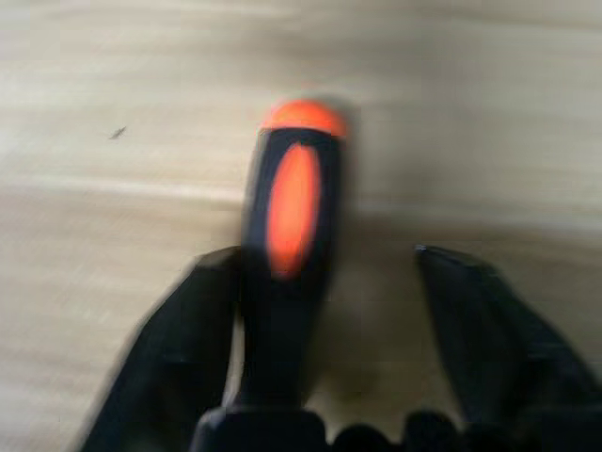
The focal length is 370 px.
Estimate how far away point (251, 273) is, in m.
0.098
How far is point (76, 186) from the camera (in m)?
0.125
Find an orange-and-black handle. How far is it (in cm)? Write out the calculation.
Location: (289, 233)
Edge pixels: (242, 248), (332, 259)
Size in pixels = sqrt((332 - 242)^2 + (259 - 248)^2) = 91 px
True size: about 2.5 cm
Depth = focal length * true size / size in pixels = 370 * 2.5 / 91 = 10.2 cm
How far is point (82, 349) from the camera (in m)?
0.111
